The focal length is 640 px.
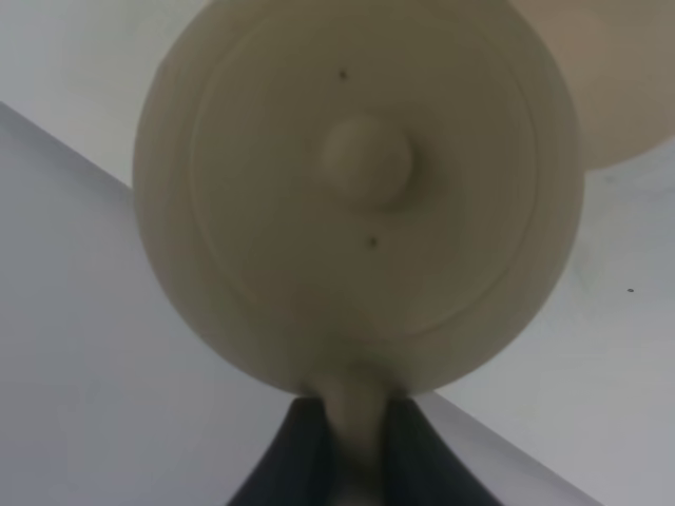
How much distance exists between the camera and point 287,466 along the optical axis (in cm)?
9.2

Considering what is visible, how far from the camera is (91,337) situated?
339 mm

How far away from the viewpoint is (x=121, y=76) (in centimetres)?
26.6

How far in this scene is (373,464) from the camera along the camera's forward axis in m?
0.10

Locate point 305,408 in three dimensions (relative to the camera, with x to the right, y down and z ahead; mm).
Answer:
(-6, 26, 112)

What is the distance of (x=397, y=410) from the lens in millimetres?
110

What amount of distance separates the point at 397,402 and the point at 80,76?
21.9 centimetres

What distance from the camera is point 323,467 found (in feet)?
0.32

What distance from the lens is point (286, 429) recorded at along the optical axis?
104 millimetres

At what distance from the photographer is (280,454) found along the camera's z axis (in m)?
0.10

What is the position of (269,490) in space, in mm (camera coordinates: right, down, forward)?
(-10, 31, 86)

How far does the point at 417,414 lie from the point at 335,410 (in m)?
0.02

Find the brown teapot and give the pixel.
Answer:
(359, 194)
